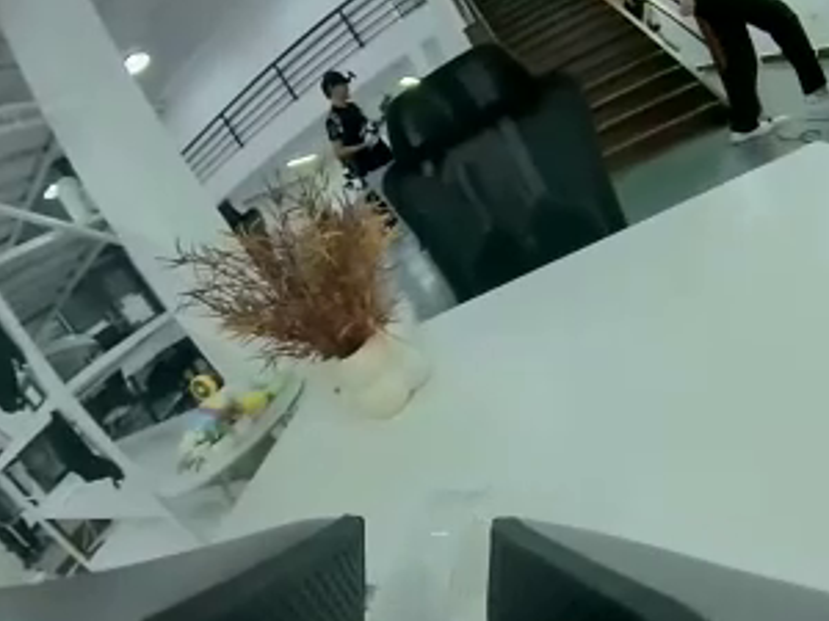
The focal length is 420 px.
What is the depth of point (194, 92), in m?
5.548
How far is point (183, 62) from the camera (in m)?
5.346
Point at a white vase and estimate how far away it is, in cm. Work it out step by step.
Position in the image: (377, 379)
Edges: (346, 403), (406, 343)
Apparent size = sqrt((406 - 346)**2 + (403 - 343)**2) = 85 px
Real size ~ 9.0 cm
Distance from the camera = focal length * real size / apparent size = 420 * 9.0 / 85 = 44.5 cm
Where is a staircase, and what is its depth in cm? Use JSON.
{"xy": [648, 106], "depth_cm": 239.5}
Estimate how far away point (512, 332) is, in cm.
44.5
